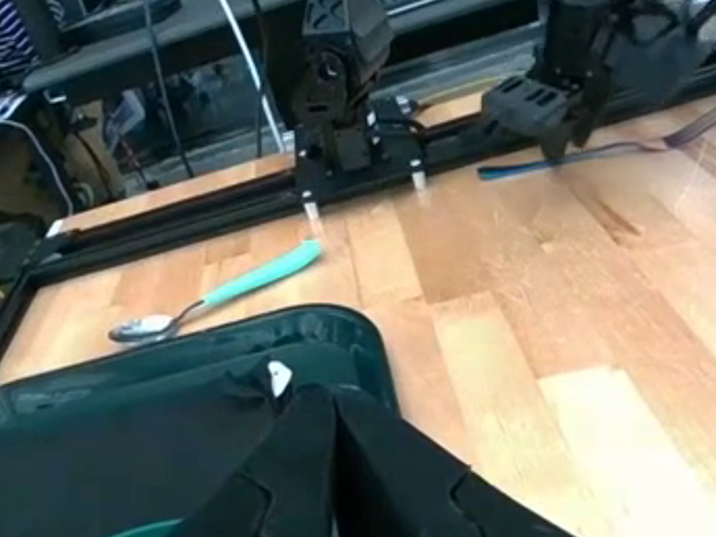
Which has the larger depth value, pixel (x=270, y=106) or pixel (x=503, y=473)? Answer in a sentence.
=> Between pixel (x=270, y=106) and pixel (x=503, y=473), the greater distance from the camera belongs to pixel (x=270, y=106).
Would pixel (x=497, y=110) be farther from the viewpoint than pixel (x=98, y=411)?
=> yep
What distance separates pixel (x=283, y=403) from the camera (mm)? No need to be exact. Answer in a sentence.
=> The depth of pixel (x=283, y=403) is 433 mm.
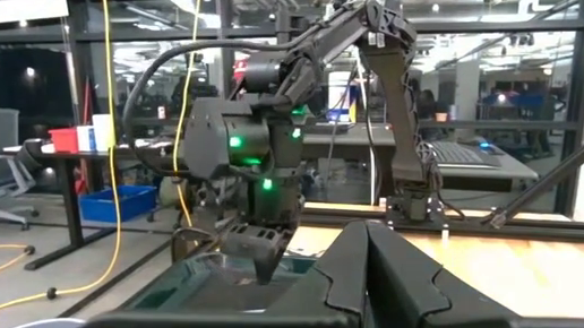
Which has the larger depth value, pixel (x=348, y=15) or pixel (x=146, y=120)? Answer in a sentence.
=> Between pixel (x=348, y=15) and pixel (x=146, y=120), the greater distance from the camera belongs to pixel (x=146, y=120).
Would pixel (x=541, y=267) be farther from the viewpoint than pixel (x=569, y=55)?
=> nope
What distance separates pixel (x=246, y=177) from the camera (mm)? No need to be exact. Answer in a sentence.
=> The depth of pixel (x=246, y=177) is 414 mm.
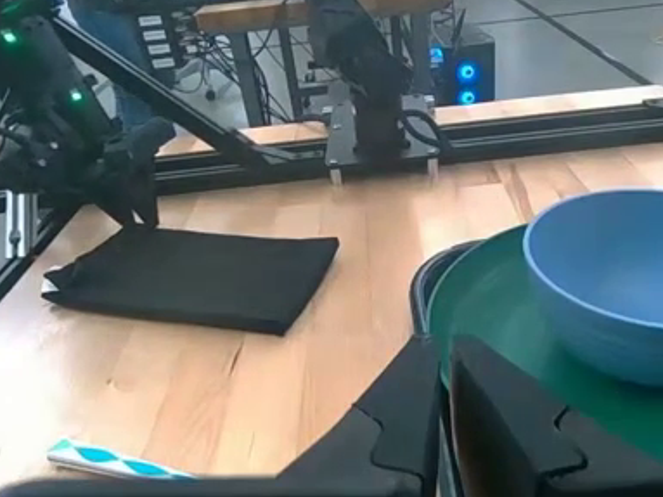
Which has the larger depth value, pixel (x=99, y=149) or pixel (x=167, y=376)? Answer in a sentence.
=> Between pixel (x=99, y=149) and pixel (x=167, y=376), the greater distance from the camera belongs to pixel (x=99, y=149).
Would pixel (x=469, y=293) be farther from the viewpoint than pixel (x=452, y=200)?
=> nope
What distance separates pixel (x=64, y=374) from the camera (mm)? No need to be exact. Answer in a sentence.
=> The depth of pixel (x=64, y=374) is 417 mm.
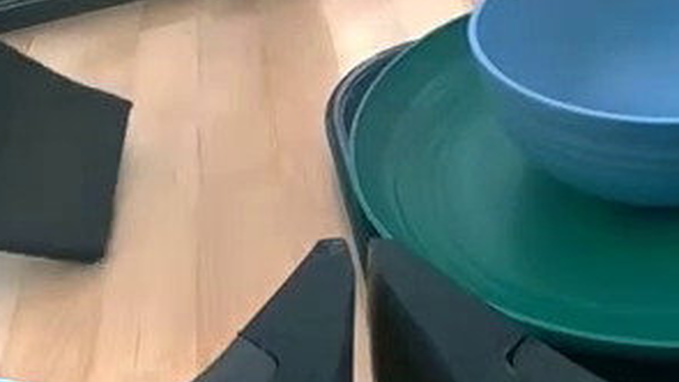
Which has the larger depth value, pixel (x=40, y=302) or pixel (x=316, y=60)? Answer in a sentence.
=> Between pixel (x=40, y=302) and pixel (x=316, y=60), the greater distance from the camera belongs to pixel (x=316, y=60).
Would pixel (x=148, y=249) be farther from the viewpoint than pixel (x=339, y=21)?
=> nope
What distance separates pixel (x=519, y=268) from the camera (mm)? No need to be exact. Answer in a sentence.
=> The depth of pixel (x=519, y=268) is 317 mm.
